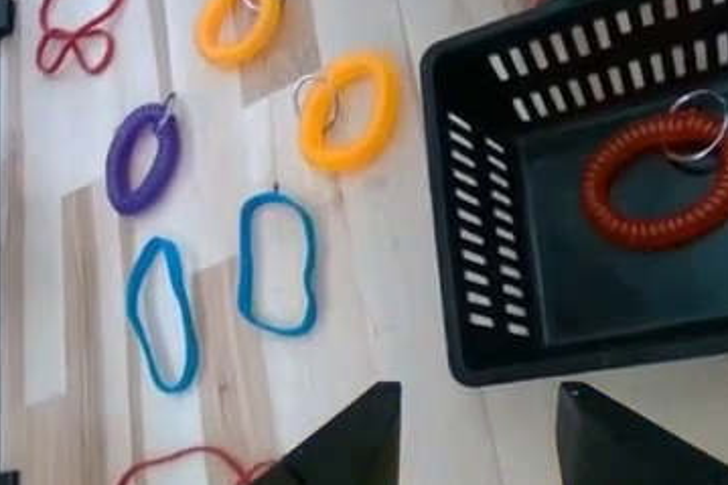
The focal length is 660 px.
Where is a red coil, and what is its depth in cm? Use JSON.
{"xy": [688, 128], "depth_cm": 21.6}
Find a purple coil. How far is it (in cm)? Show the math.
Position in the image: (153, 118)
Edges: (142, 106), (142, 210)
Size in pixels = 210 - 106 = 104 px
Actual size ~ 5.6 cm
Distance = focal length * actual size / size in pixels = 660 * 5.6 / 104 = 35.5 cm
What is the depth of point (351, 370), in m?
0.268
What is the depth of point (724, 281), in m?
0.213
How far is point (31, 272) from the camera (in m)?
0.369
